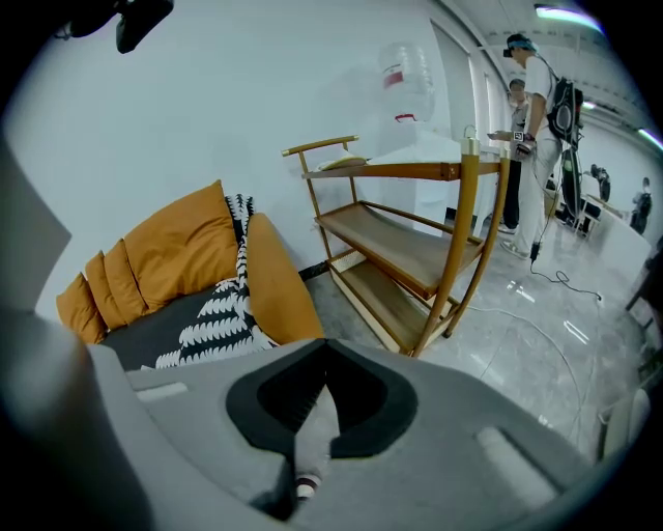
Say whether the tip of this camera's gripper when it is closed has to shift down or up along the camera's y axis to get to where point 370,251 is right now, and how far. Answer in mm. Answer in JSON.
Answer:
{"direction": "up", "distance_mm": 83}

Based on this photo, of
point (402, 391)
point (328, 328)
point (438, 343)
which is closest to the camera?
point (402, 391)

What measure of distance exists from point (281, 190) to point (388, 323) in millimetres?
823

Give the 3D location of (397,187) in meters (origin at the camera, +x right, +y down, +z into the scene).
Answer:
(0.388, -0.431, 0.807)

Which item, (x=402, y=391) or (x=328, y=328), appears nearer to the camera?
(x=402, y=391)

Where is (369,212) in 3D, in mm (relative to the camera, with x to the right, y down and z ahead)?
(192, -244, 727)

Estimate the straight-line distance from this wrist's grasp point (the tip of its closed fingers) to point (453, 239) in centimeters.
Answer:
22.9

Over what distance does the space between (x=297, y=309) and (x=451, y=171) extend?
265 mm

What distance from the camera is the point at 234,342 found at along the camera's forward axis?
0.927ft

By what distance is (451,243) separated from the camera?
20.3cm

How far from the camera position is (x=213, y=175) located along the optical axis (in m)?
0.544

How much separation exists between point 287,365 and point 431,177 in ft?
0.791

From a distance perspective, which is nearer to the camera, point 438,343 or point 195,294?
point 195,294

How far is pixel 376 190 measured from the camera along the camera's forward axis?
0.937m

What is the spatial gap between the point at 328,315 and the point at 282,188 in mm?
696

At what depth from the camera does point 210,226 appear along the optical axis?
47.2 cm

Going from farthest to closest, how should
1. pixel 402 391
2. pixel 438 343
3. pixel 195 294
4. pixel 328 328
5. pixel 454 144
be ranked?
pixel 328 328
pixel 438 343
pixel 195 294
pixel 454 144
pixel 402 391

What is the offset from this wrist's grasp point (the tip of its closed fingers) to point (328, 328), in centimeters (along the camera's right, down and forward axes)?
(0.4, 27.8, 64.5)

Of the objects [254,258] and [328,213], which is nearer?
[254,258]

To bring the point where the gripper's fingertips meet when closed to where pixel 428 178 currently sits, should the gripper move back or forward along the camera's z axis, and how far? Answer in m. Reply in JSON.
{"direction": "forward", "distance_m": 0.064}

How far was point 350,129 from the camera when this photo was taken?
2.276ft

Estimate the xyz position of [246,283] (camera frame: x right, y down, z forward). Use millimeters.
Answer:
(-162, 41, 281)

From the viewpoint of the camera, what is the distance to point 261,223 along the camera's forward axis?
1.729ft

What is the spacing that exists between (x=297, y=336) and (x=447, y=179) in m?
0.281

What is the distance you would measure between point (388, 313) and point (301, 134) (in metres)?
0.968

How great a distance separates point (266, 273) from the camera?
0.259 metres

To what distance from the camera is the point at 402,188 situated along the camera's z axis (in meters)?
0.769
